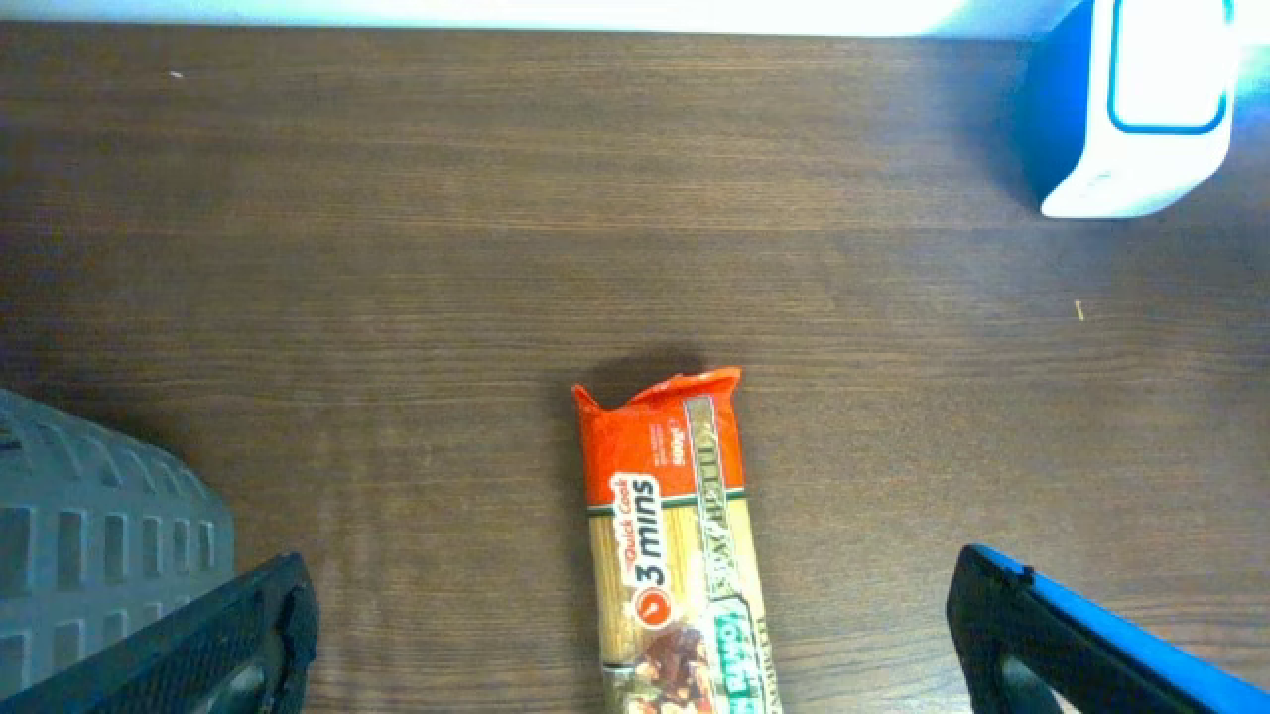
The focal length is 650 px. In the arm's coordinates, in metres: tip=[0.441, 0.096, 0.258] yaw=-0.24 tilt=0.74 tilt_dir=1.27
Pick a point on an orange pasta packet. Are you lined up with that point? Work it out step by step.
Orange pasta packet: at (685, 645)
Where the gripper would land, going straight down: (606, 555)
Error right in the image ≈ 0.039 m
Error up in the image ≈ -0.041 m
Image right, in the arm's axes = (cos(yaw), sin(yaw)) = (cos(-0.24), sin(-0.24)) = (0.971, -0.238)
Image up, in the arm's axes = (-sin(yaw), cos(yaw)) = (0.238, 0.971)
Move = error right * image right + error up * image up = 0.039 * (0.971, -0.238) + (-0.041) * (0.238, 0.971) = (0.028, -0.049) m
New position = tip + move = (0.441, 0.096) + (0.028, -0.049) = (0.469, 0.047) m
Length of the move = sqrt(0.028^2 + (-0.049)^2) = 0.056 m
Lined up (within 0.02 m)? 0.056 >= 0.02, so no
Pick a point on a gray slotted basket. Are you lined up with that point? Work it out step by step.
Gray slotted basket: at (116, 526)
Where the gripper would land, going straight down: (606, 555)
Error right in the image ≈ -0.179 m
Error up in the image ≈ 0.010 m
Image right, in the arm's axes = (cos(yaw), sin(yaw)) = (cos(-0.24), sin(-0.24)) = (0.971, -0.238)
Image up, in the arm's axes = (-sin(yaw), cos(yaw)) = (0.238, 0.971)
Move = error right * image right + error up * image up = -0.179 * (0.971, -0.238) + 0.010 * (0.238, 0.971) = (-0.171, 0.052) m
New position = tip + move = (0.441, 0.096) + (-0.171, 0.052) = (0.270, 0.148) m
Length of the move = sqrt((-0.171)^2 + 0.052^2) = 0.179 m
Lined up (within 0.02 m)? 0.179 >= 0.02, so no
